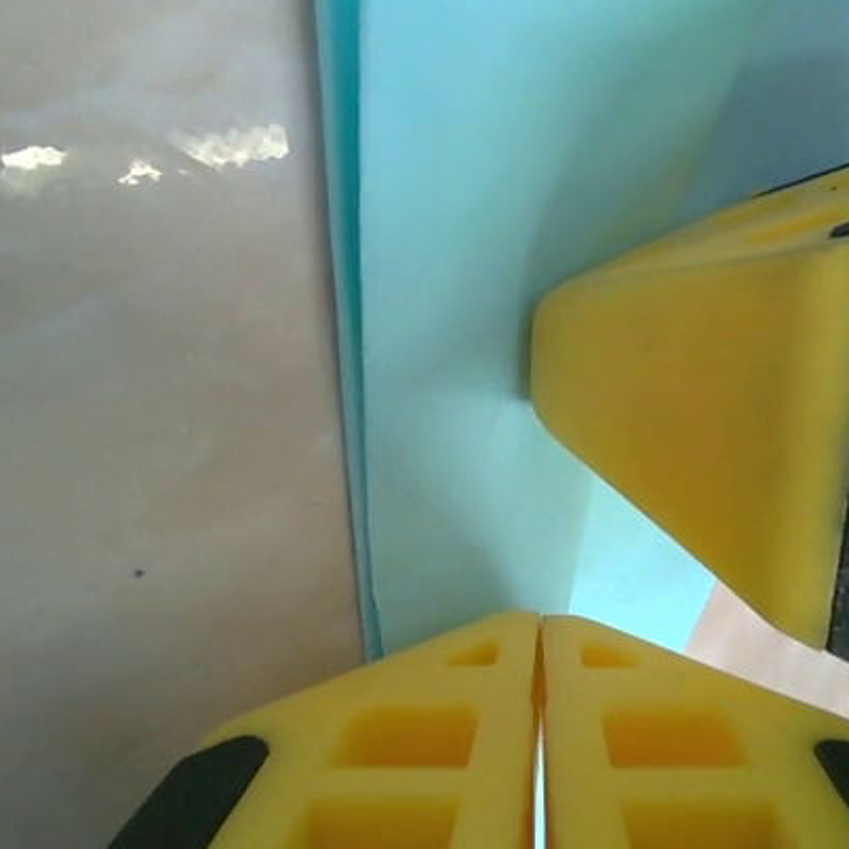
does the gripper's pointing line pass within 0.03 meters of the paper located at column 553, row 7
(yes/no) No
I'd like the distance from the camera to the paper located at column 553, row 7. 0.089 meters
